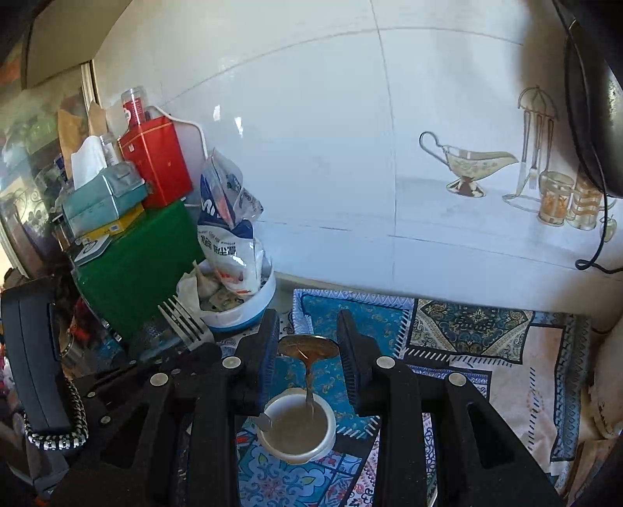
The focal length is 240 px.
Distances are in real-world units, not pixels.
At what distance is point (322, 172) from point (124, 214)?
379 mm

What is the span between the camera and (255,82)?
0.924ft

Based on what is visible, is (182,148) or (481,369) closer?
(481,369)

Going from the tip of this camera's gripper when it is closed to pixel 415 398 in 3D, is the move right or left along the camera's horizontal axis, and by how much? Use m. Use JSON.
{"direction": "right", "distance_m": 0.033}

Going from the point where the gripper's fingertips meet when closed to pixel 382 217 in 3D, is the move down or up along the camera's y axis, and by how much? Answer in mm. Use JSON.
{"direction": "up", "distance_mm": 95}

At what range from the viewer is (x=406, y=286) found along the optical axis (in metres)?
0.387

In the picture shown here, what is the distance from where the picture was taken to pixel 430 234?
31.1 cm

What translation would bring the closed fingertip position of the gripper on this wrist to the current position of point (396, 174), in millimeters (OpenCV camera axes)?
(119, -145, 157)

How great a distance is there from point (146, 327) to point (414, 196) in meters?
0.526

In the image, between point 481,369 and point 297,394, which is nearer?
point 297,394

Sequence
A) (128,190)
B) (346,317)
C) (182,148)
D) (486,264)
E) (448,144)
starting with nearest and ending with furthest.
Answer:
(346,317) < (448,144) < (486,264) < (128,190) < (182,148)

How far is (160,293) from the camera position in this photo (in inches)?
16.92

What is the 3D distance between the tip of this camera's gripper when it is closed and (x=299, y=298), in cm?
34.3

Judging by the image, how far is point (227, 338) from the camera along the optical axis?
1.308 feet

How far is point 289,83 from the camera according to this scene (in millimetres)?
266

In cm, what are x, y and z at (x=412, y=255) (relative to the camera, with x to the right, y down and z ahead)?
(16.8, -0.3, 34.6)

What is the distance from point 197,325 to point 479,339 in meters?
0.514

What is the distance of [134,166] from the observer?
0.384 m

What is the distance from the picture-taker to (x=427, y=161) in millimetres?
254

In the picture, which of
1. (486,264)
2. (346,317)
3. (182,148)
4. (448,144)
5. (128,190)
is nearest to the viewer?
(346,317)

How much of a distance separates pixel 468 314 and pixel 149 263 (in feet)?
1.943

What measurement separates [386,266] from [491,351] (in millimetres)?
261

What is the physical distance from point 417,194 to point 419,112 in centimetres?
10.9

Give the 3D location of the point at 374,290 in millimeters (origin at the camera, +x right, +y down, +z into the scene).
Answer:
(128, 59, 424)

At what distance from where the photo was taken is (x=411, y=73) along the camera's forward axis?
0.637 feet

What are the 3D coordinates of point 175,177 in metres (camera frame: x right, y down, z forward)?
(-0.275, -0.171, 0.439)

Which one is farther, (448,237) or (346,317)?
(448,237)
